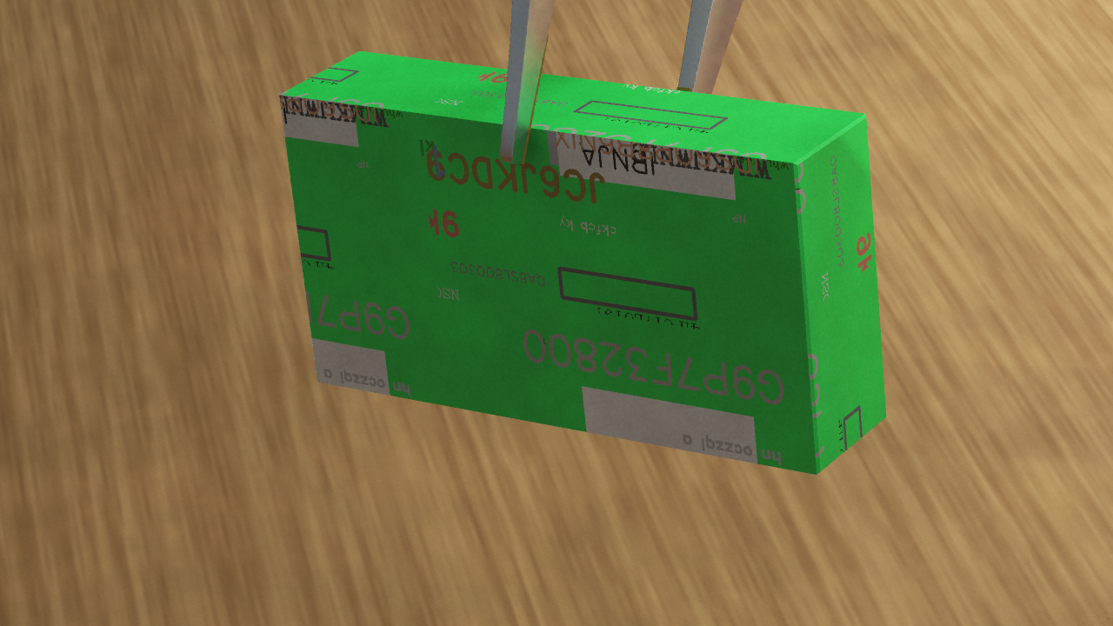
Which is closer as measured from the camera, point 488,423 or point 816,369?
point 816,369

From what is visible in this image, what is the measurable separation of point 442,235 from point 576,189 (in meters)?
0.052

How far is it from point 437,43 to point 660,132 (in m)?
0.673

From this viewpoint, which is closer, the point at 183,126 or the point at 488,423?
the point at 488,423

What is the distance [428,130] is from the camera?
39.50 inches

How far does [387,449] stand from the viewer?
4.354ft

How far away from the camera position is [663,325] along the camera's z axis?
38.71 inches

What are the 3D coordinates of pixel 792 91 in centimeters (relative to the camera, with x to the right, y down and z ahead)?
(10.3, -9.6, 156.5)

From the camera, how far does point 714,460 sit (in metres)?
1.305

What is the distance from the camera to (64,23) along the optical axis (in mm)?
1680

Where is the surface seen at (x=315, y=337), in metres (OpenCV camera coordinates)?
(-0.071, 0.007, 1.058)

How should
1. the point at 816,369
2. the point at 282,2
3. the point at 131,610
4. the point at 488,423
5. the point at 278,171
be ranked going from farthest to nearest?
the point at 282,2, the point at 278,171, the point at 488,423, the point at 131,610, the point at 816,369

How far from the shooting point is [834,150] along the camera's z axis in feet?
3.132

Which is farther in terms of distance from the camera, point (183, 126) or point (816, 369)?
point (183, 126)

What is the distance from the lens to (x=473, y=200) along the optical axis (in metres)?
1.004

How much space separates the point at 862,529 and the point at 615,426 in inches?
10.68

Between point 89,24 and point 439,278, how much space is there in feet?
2.271

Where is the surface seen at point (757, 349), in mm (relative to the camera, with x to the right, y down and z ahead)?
(54, 10, 968)

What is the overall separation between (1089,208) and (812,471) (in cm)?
50.9

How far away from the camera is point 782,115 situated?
3.192 feet

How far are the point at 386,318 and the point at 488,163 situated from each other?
6.8cm

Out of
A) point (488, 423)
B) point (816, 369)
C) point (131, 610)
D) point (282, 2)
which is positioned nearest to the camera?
point (816, 369)

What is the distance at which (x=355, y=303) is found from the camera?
3.424 feet
